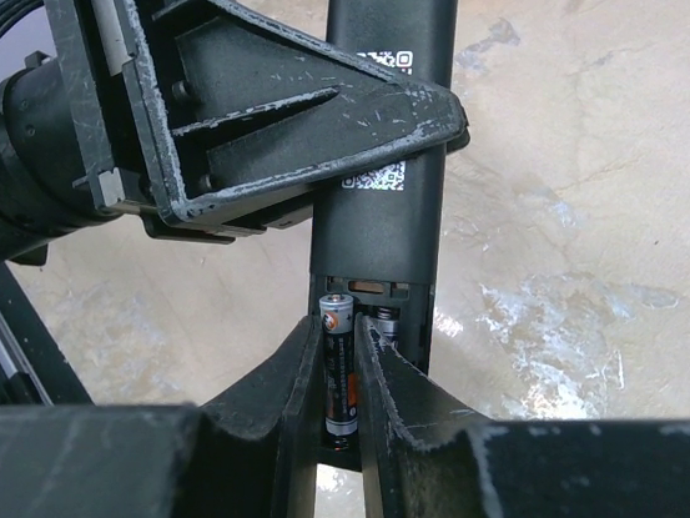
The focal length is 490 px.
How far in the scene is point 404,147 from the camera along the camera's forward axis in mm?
133

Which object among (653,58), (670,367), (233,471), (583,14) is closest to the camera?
(233,471)

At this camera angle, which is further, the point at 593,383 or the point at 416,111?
the point at 593,383

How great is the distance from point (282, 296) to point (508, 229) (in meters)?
0.17

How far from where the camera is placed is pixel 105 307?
42.6 centimetres

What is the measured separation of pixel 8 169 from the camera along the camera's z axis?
161 mm

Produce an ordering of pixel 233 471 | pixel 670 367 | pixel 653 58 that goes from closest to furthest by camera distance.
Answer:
pixel 233 471, pixel 670 367, pixel 653 58

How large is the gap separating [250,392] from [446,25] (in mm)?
116

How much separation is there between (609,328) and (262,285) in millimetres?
246

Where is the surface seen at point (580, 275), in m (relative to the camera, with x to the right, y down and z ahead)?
(0.154, 0.011, 0.320)

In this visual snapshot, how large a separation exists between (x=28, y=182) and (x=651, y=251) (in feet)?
1.11

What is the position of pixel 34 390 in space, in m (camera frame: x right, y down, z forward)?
(-0.270, 0.114, 0.418)

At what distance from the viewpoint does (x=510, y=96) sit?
15.20 inches

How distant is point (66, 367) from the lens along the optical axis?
0.42 m

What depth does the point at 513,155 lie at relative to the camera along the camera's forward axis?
14.44 inches

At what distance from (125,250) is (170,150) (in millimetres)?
345

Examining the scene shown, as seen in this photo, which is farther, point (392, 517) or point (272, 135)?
point (272, 135)

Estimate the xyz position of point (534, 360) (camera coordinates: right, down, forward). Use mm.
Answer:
(120, 64, 309)

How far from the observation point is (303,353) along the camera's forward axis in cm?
10.9

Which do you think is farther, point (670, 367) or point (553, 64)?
point (553, 64)

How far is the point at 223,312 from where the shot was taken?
38.9 centimetres

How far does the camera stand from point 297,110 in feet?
0.46

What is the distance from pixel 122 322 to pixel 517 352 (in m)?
0.32
